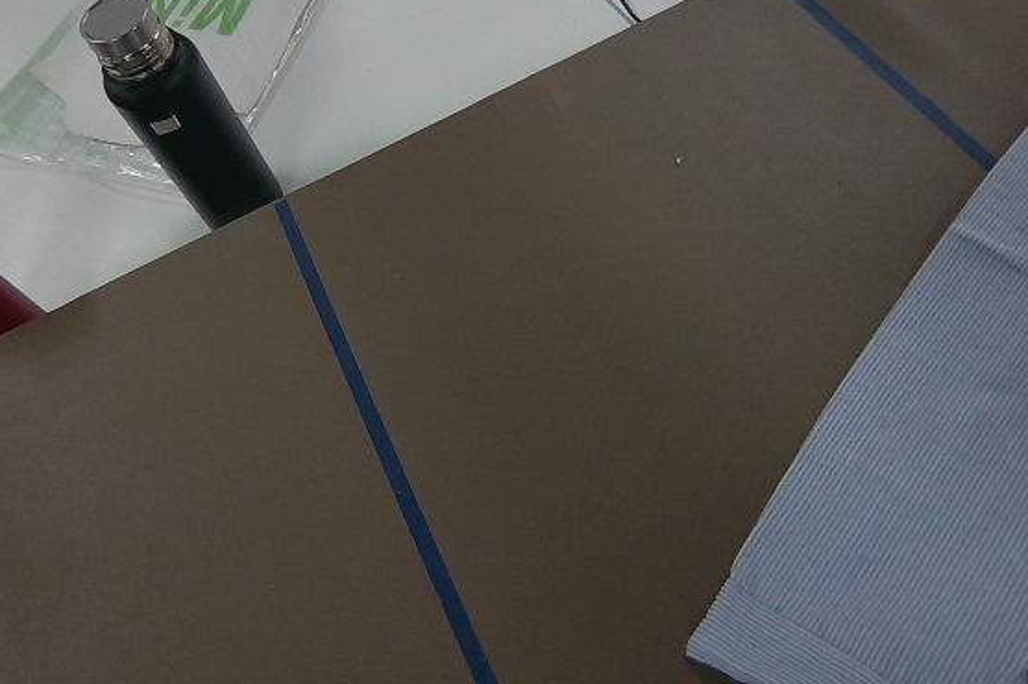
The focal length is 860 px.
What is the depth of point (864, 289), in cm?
49.4
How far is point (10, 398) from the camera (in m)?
0.575
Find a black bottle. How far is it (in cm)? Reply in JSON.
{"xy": [159, 82], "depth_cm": 57.7}
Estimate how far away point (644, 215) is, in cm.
55.0
